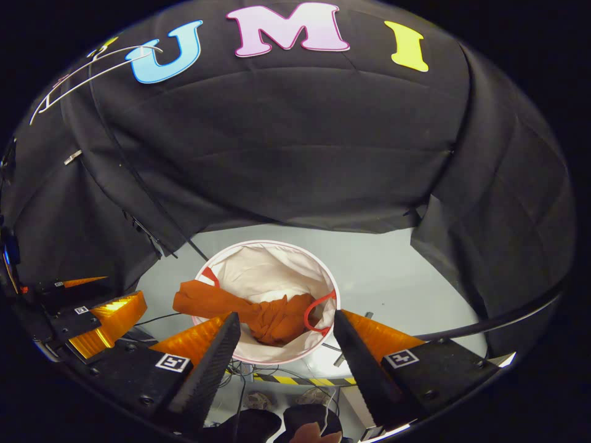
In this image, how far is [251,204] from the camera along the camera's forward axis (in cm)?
91.2

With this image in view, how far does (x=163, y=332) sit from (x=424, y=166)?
75.19 inches

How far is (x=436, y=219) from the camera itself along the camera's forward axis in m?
0.90

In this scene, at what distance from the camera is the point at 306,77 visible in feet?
1.42

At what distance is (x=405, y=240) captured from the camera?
3.403ft

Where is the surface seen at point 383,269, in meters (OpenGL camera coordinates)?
(0.487, -0.291, -0.977)

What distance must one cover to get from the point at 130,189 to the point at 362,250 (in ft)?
4.16

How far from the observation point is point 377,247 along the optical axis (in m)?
1.04

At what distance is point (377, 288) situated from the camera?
932mm

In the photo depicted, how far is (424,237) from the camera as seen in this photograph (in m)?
0.99

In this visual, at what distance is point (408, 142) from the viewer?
62.2 centimetres

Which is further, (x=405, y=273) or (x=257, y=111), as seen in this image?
(x=405, y=273)

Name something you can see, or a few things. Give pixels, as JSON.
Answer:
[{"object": "garment", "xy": [263, 317]}, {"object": "bare white hanger", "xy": [85, 71]}, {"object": "yellow-and-black tape strip", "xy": [287, 380]}, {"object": "hamper", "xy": [263, 267]}]

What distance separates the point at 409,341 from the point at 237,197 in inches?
34.43

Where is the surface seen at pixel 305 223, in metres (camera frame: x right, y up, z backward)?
(0.056, -0.013, -1.070)

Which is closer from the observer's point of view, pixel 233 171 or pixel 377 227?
pixel 233 171

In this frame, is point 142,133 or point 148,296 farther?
point 148,296

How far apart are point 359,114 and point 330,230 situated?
2.398ft
